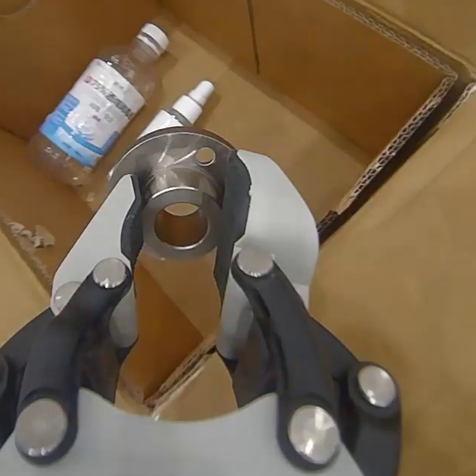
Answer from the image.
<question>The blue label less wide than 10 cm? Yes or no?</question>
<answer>Yes</answer>
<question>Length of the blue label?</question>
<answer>9.0 cm</answer>
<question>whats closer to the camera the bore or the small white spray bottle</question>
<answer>The bore</answer>
